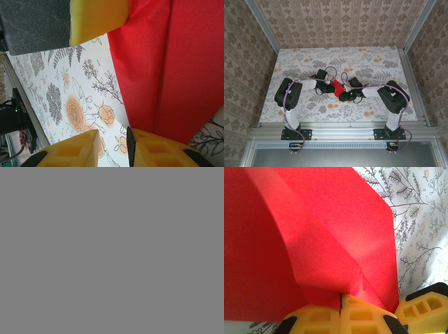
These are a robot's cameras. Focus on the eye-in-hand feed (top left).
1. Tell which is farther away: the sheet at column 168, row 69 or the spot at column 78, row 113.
The spot at column 78, row 113.
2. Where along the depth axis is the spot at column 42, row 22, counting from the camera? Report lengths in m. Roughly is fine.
0.06 m.
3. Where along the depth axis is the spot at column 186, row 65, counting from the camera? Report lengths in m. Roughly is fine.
0.07 m.
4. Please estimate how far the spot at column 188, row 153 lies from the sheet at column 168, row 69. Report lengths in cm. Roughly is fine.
4 cm.
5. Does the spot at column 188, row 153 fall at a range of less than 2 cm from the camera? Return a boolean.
False
